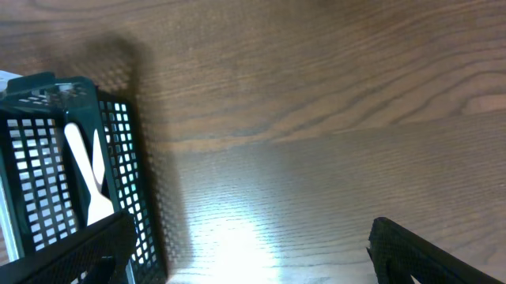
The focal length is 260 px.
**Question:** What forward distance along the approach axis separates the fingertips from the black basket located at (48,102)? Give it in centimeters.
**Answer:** About 21.8 centimeters along the axis.

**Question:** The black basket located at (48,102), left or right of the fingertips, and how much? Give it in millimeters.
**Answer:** About 240 millimeters to the left.

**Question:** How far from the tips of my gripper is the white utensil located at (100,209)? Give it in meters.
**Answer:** approx 0.316 meters

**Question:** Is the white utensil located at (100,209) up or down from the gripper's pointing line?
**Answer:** Go down.

